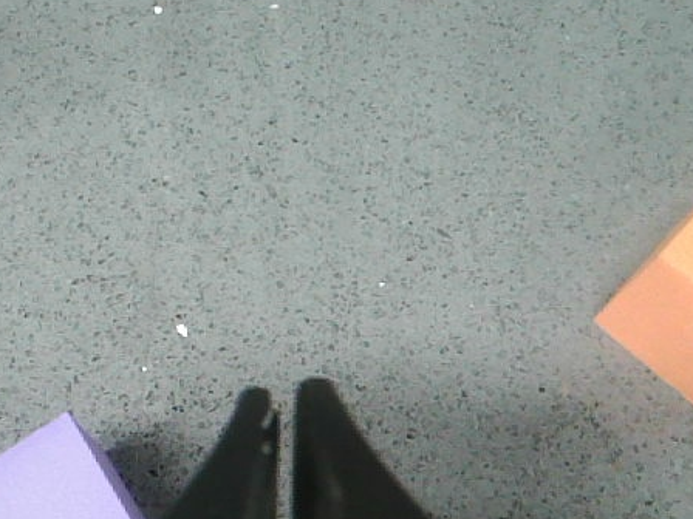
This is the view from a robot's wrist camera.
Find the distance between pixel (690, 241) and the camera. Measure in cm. 26.9 centimetres
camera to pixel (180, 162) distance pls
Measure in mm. 333 millimetres
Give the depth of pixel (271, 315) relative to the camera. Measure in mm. 308 millimetres
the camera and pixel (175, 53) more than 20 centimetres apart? yes
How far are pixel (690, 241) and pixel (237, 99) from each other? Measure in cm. 19.7 centimetres
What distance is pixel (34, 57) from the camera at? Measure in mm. 350 millimetres
